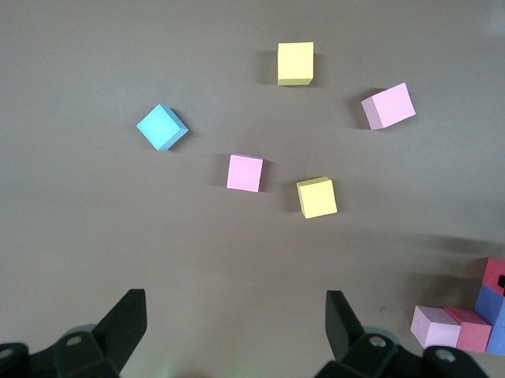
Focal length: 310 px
If the photo is trimmed a little at a time from the top, which of the light blue block near column 162, row 126 or the yellow block near column 295, row 57 gets cut off first?
the yellow block
To switch this shot from landscape to portrait, suppose you rotate it a quarter turn to the left, counterclockwise. Would the light blue block near column 162, row 126 then sit below or above the pink matte foam cube near column 388, row 106?
below
Which way would you flick the pink matte foam cube near column 388, row 106, right or left from the camera's view, to shrink its gap to the light blue block near column 162, row 126?
left
To make the pink block near column 434, row 327's bounding box enclose the yellow block near column 295, row 57 as well, do you extend it on the left or right side?
left
Would turning the camera right swing it away from or toward the pink block near column 434, row 327?
toward
